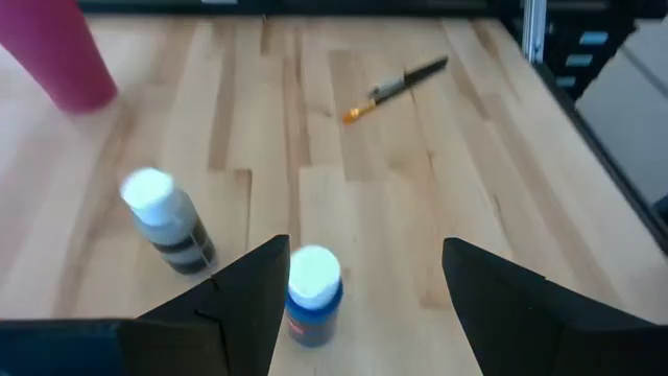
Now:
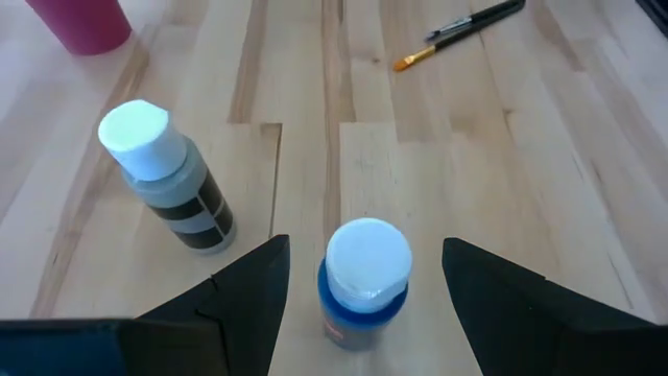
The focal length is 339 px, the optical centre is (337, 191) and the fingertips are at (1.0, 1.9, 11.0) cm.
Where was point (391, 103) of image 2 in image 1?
[340, 150]
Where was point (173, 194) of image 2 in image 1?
[173, 235]
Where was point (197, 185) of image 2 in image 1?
[191, 227]
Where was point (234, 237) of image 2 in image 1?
[215, 264]
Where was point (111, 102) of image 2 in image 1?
[104, 155]
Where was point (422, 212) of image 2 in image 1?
[364, 237]
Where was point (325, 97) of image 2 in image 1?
[286, 146]
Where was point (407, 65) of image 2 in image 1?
[354, 118]
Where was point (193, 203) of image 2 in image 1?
[187, 240]
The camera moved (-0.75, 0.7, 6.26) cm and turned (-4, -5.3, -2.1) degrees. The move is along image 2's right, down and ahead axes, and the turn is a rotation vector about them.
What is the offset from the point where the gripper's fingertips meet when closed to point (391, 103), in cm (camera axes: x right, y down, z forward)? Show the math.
Same point in image 1: (340, 150)
Lens distortion: small
Corrected for the turn = (340, 150) rotated by (4, 5.3, 2.1) degrees = (374, 126)
Parallax in y = 126 - 103 = 23 px
Pixels from centre = 126 - 191 = -65 px
Depth = (focal length * move down - pixels from centre * move ahead) / parallax = (339 * 0.7 - (-65) * 6.26) / 23 = (237.3 - (-406.9)) / 23 = 644.2 / 23 = 28.0 cm
Right of the camera = (x - centre x) * depth / focal length = (391 - 337) * 28.0 / 339 = 4.5 cm
Down from the camera = (y - centre y) * depth / focal length = (103 - 191) * 28.0 / 339 = -7.3 cm
From the fingertips = (right, down, depth) - fingertips = (4.5, -7.3, 28.0) - (1.0, 1.9, 11.0) = (3.5, -9.2, 17.0) cm
Between the fingers? no
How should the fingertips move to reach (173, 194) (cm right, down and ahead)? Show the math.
Same point in image 1: (173, 235)
Lens distortion: small
Corrected for the turn = (173, 235) rotated by (4, 5.3, 2.1) degrees = (210, 205)
Parallax in x = 210 - 173 = 37 px
Pixels from centre = 210 - 337 = -127 px
Depth = (focal length * move right - pixels from centre * move ahead) / parallax = (339 * (-0.75) - (-127) * 6.26) / 37 = (-254.25 - (-795.02)) / 37 = 540.77 / 37 = 14.6 cm
Right of the camera = (x - centre x) * depth / focal length = (173 - 337) * 14.6 / 339 = -7.1 cm
Down from the camera = (y - centre y) * depth / focal length = (194 - 191) * 14.6 / 339 = 0.1 cm
From the fingertips = (right, down, depth) - fingertips = (-7.1, 0.1, 14.6) - (1.0, 1.9, 11.0) = (-8.1, -1.8, 3.6) cm
Between the fingers? no
